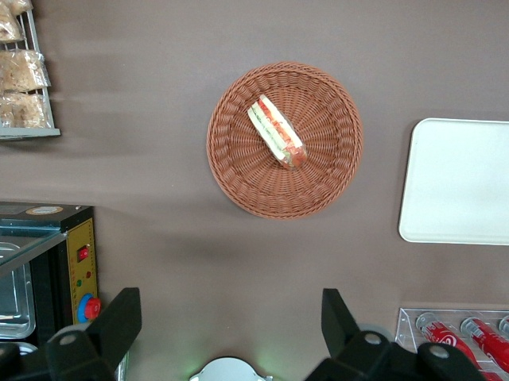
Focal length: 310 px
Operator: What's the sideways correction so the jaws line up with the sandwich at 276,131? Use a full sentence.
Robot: In the left-right direction, the sandwich at 276,131 is displaced from the claw by 4.8 cm to the right.
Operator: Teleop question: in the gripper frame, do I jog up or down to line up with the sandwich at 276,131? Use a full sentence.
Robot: For pointing at the sandwich at 276,131, the required vertical shift in the gripper frame is up.
